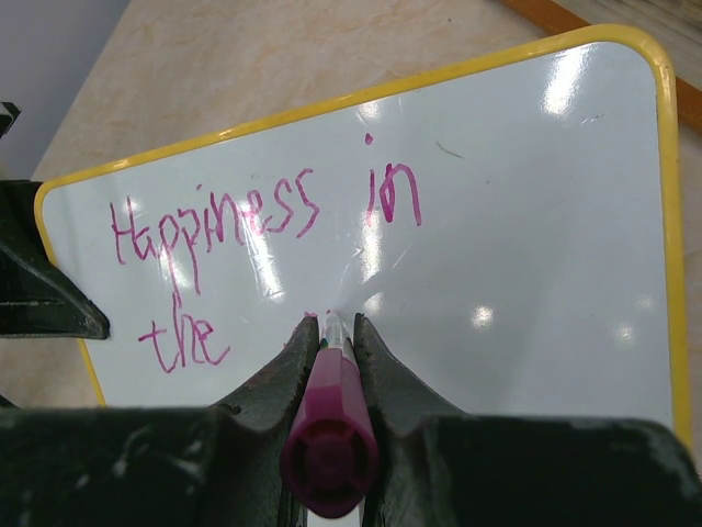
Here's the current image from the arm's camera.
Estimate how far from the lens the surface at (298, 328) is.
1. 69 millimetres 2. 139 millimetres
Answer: 2.
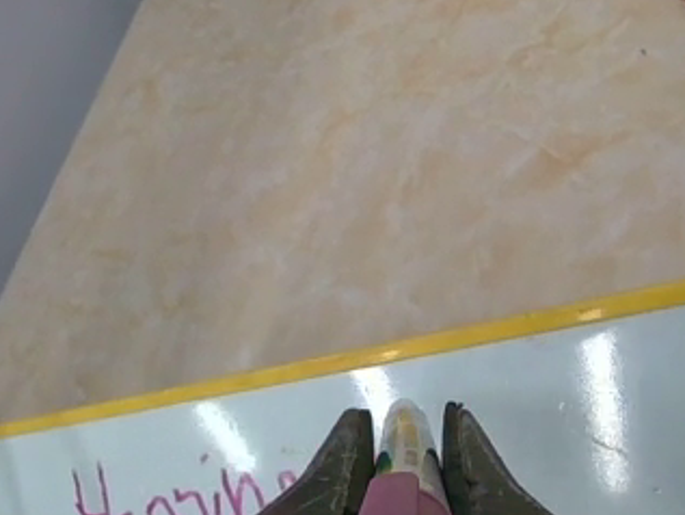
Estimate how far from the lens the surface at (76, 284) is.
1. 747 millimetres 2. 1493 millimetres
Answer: 1.
